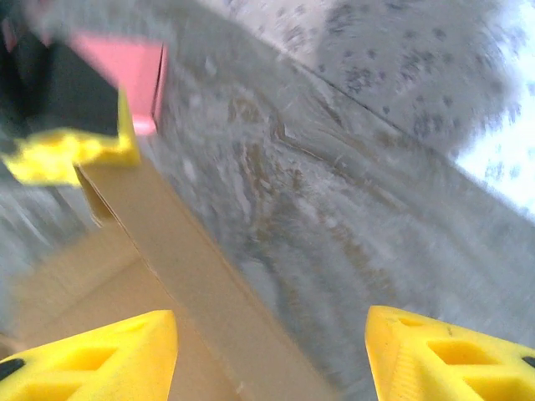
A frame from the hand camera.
the box at (132, 64) from fingertips, gripper axes: Left by 18 centimetres; up by 5 centimetres; forward by 40 centimetres
TCP lateral offset to the cardboard at (151, 258): Left by 6 centimetres
depth reading for the cardboard at (151, 258): 16 centimetres
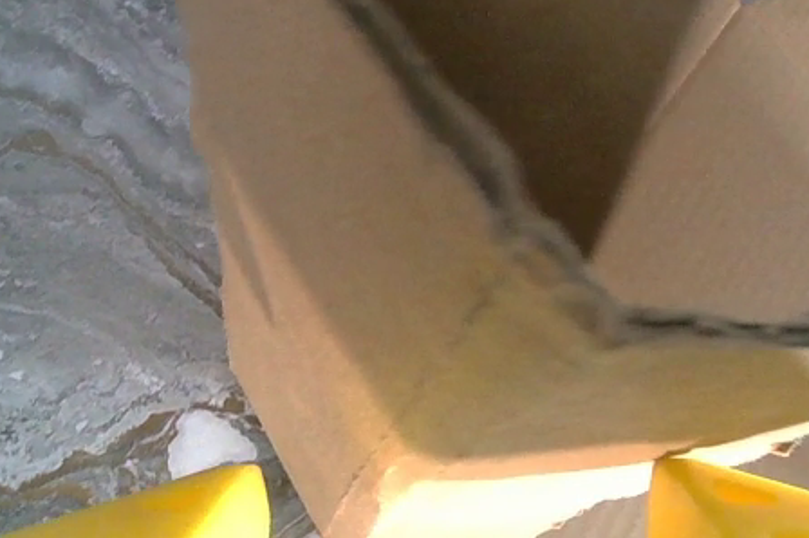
TCP lateral offset to the box at (753, 266): Right by 12 centimetres
depth reading for the box at (753, 266): 28 centimetres
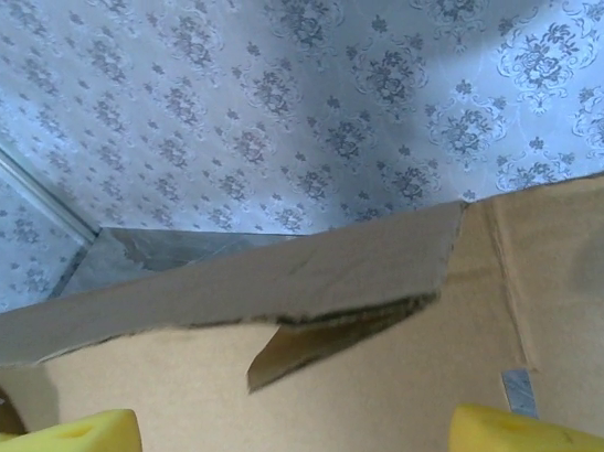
depth reading for the box at (318, 294): 8 centimetres
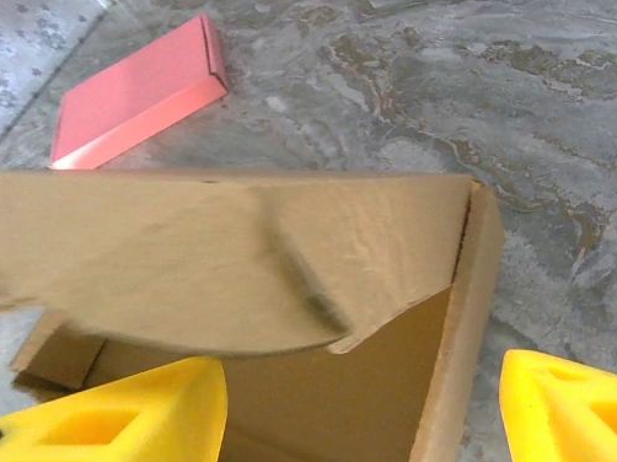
depth reading for the box at (352, 398): 27 centimetres
